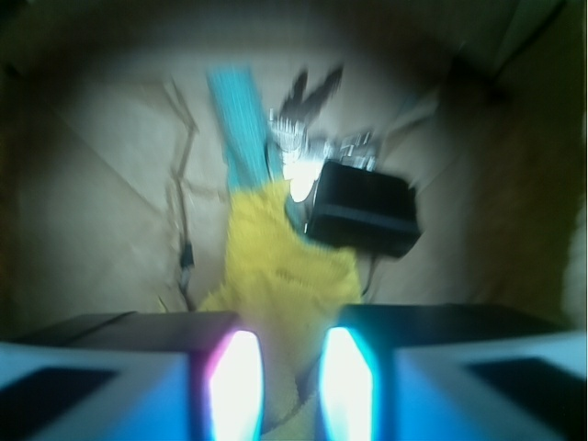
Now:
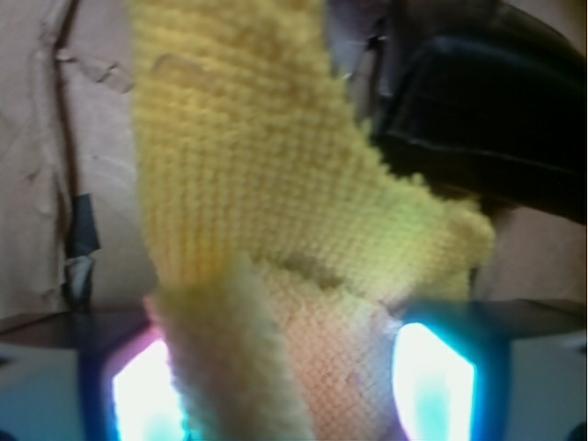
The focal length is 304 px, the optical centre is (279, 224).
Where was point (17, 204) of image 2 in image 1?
[159, 246]
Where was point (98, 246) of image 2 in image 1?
[193, 265]
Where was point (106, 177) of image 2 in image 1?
[199, 236]
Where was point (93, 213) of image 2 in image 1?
[193, 251]
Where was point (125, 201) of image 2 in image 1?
[207, 246]
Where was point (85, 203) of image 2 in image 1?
[190, 247]
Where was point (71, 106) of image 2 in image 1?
[186, 205]
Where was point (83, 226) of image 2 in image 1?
[188, 256]
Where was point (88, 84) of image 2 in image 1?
[194, 197]
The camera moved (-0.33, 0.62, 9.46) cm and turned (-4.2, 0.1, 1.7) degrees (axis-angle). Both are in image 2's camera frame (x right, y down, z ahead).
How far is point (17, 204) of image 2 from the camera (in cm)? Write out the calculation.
Same point in image 1: (159, 246)
Lens distortion: too large to triangulate
Depth by eye ≈ 6.5 cm
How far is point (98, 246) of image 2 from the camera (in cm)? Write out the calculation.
Same point in image 1: (193, 265)
Lens distortion: small
With the camera's turn undone = (193, 265) rotated by (4.2, -0.1, -1.7) degrees = (194, 245)
Disparity in x = 194 - 98 = 96 px
Pixels from centre = 194 - 279 = -85 px
Depth = (focal length × move right - pixels from centre × move ahead) / disparity = (304 × (-0.33) - (-85) × 9.46) / 96 = (-100.32 - (-804.1)) / 96 = 703.78 / 96 = 7.3 cm
